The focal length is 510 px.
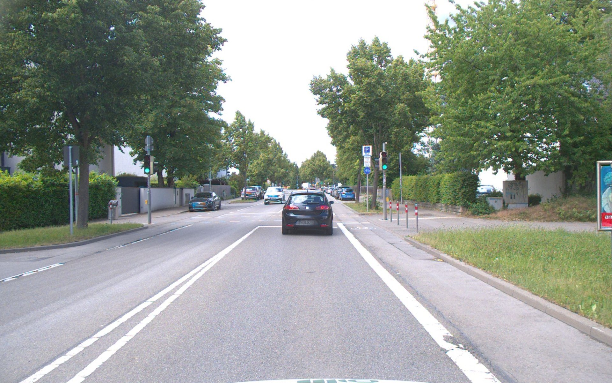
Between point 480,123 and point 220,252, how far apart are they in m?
13.8

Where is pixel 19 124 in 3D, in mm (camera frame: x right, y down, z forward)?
(-9175, -1899, 16190)

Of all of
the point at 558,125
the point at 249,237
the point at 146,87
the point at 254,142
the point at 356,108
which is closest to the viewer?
the point at 249,237

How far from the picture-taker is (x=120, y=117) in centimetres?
1768

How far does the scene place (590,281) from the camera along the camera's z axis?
23.9 ft

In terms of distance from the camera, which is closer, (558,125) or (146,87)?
(146,87)

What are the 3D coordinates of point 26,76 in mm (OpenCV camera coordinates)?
(-8011, -2989, 14490)

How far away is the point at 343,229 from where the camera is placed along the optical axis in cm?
1990

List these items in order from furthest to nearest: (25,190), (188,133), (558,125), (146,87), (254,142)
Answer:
(254,142) → (188,133) → (25,190) → (558,125) → (146,87)

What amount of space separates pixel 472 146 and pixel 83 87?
1718cm

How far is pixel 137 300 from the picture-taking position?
709cm

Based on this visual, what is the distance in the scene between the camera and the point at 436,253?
39.2 ft

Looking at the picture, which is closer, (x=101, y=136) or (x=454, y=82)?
(x=101, y=136)

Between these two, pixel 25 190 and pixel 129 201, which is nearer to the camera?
pixel 25 190

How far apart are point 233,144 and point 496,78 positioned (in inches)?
1686

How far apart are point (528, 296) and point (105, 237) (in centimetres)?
1419

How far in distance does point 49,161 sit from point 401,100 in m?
21.4

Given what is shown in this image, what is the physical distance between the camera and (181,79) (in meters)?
18.8

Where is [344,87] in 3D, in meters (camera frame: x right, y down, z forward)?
(2.14, -6.21, 33.21)

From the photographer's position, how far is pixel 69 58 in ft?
48.1

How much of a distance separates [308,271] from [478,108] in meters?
17.1

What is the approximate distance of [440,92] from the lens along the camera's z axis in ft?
87.3

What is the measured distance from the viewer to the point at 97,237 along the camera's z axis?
16.9 meters
